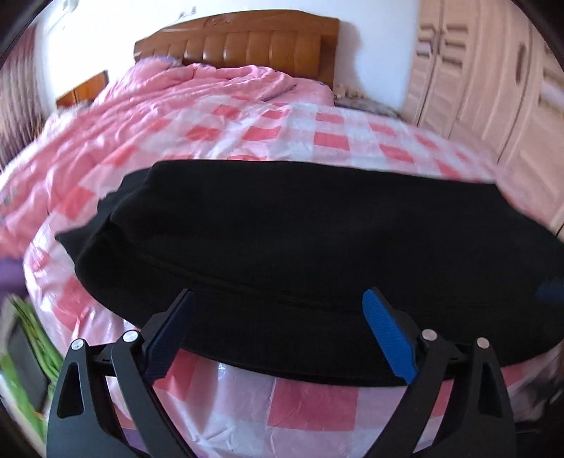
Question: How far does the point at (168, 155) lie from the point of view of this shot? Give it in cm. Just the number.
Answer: 28.8

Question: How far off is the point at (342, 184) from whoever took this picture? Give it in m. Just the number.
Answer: 0.215

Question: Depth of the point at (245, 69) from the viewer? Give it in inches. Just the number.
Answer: 42.1

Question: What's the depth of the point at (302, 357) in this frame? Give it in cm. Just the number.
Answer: 11.5

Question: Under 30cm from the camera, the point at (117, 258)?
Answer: Yes

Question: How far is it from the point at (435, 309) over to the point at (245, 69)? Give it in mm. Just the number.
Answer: 1475

